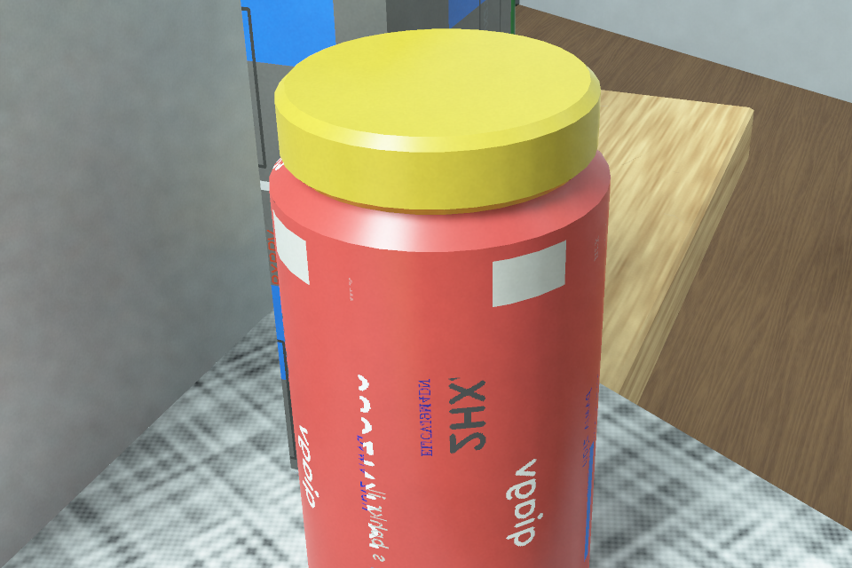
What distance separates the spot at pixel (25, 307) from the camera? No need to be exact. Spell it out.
thirty-one centimetres

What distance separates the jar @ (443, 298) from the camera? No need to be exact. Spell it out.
twenty-one centimetres

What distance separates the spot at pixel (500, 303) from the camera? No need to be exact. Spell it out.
twenty-two centimetres

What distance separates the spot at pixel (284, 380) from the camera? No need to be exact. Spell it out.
thirty-three centimetres

